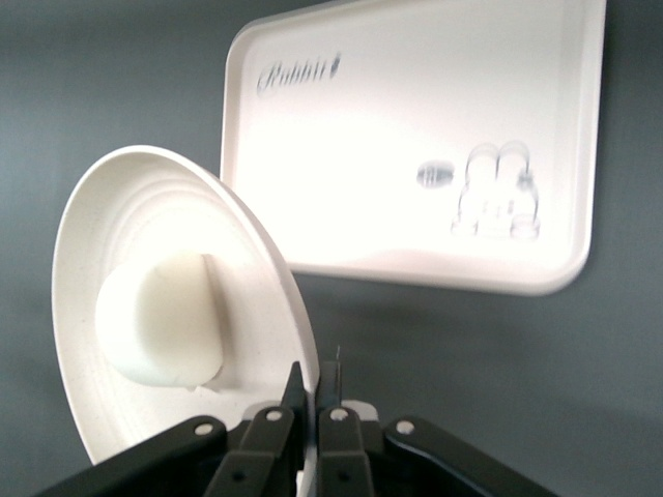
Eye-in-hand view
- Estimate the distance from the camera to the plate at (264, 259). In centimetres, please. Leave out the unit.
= 13.7
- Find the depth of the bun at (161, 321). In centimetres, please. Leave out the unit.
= 16.0
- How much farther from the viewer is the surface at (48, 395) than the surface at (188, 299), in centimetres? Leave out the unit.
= 35.6
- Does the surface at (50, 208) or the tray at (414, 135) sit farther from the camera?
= surface at (50, 208)
